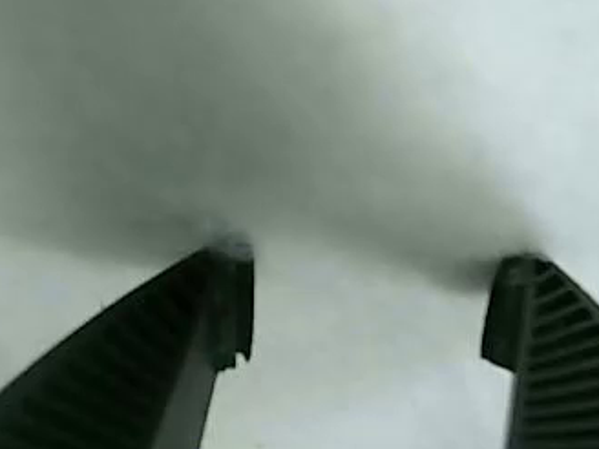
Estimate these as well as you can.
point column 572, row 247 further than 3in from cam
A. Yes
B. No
A
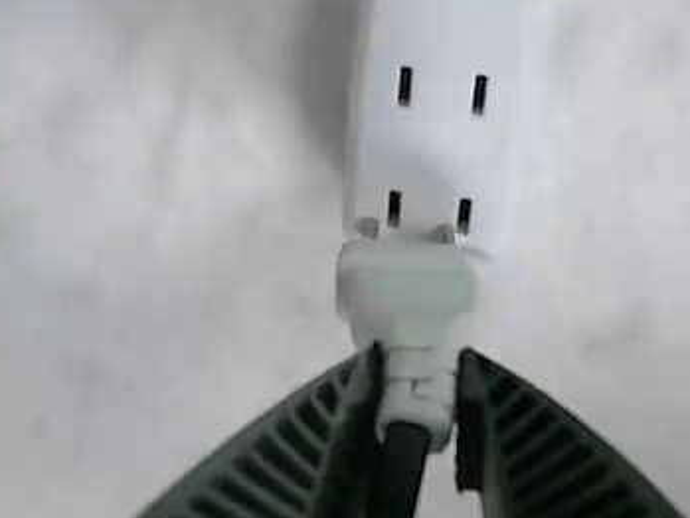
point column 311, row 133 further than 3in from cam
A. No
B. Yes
B
